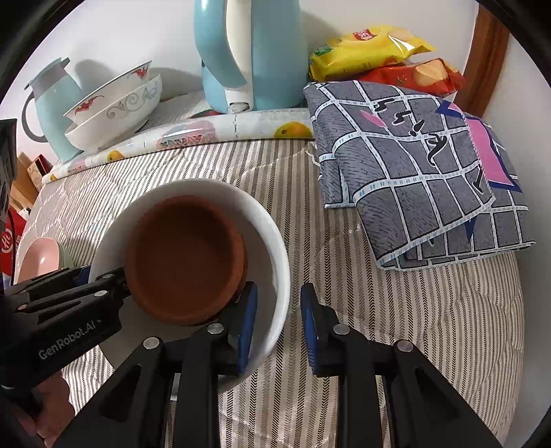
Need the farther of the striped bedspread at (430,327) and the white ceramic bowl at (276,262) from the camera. The striped bedspread is the farther one.
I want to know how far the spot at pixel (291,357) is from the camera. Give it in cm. The depth is 12.4 centimeters.
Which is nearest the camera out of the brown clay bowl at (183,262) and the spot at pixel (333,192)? The brown clay bowl at (183,262) is closer.
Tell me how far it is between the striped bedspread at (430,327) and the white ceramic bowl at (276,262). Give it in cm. Best guess: 13.8 centimeters.
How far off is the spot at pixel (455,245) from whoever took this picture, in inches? It's about 5.8 inches away.
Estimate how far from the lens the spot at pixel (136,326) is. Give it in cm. Approximately 10.5 centimeters.
